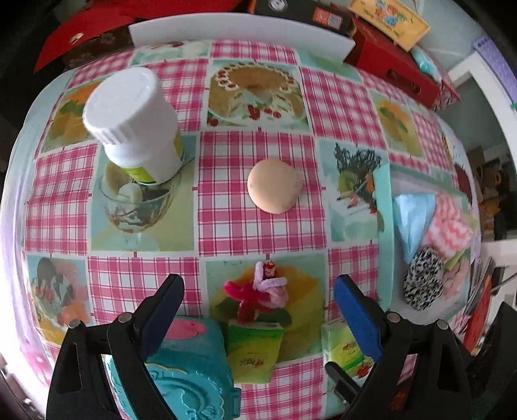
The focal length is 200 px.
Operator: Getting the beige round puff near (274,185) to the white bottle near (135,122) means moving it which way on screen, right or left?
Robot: Left.
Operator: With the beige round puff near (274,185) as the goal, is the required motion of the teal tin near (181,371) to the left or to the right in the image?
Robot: Right.
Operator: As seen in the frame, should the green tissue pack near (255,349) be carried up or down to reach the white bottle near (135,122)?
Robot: Up.
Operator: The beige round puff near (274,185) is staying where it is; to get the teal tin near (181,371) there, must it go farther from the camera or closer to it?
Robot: Farther.
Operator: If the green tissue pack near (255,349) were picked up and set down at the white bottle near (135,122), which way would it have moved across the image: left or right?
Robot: Left.
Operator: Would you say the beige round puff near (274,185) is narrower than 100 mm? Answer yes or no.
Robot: Yes.
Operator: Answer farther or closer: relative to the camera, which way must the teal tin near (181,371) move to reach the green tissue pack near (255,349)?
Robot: Farther.
